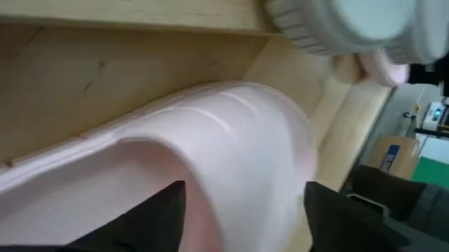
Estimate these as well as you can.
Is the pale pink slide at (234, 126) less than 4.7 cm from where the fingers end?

yes

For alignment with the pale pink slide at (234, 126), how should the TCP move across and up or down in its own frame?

left by 0.6 cm and up by 2.3 cm

